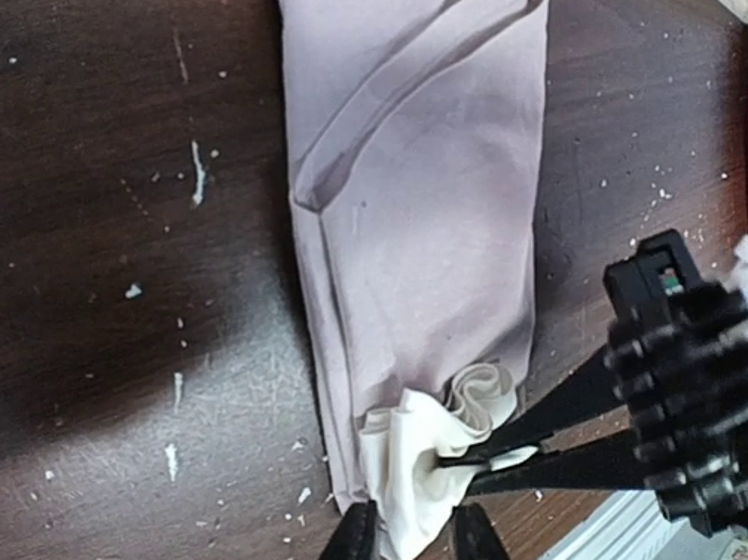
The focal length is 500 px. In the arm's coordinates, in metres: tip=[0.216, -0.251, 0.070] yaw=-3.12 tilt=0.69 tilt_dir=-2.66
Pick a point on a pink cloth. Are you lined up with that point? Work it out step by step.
Pink cloth: pixel (414, 6)
Where the gripper would land if lowered vertically: (294, 413)
Offset right in the image: about 0.039 m
Offset up in the image: about 0.124 m
Image right, in the arm's axes = (cos(yaw), sin(yaw)) = (cos(-3.12), sin(-3.12)) = (-1.000, -0.022)
Image up, in the arm's axes = (-sin(yaw), cos(yaw)) = (0.022, -1.000)
Move = offset right * image right + offset up * image up = 0.039 * (-1.000, -0.022) + 0.124 * (0.022, -1.000) = (-0.036, -0.125) m
New position = tip + move = (0.216, -0.251) + (-0.036, -0.125) = (0.180, -0.376) m
Length of the move = sqrt((-0.036)^2 + (-0.125)^2) = 0.130 m
Lined up (within 0.02 m)? 0.130 >= 0.02, so no
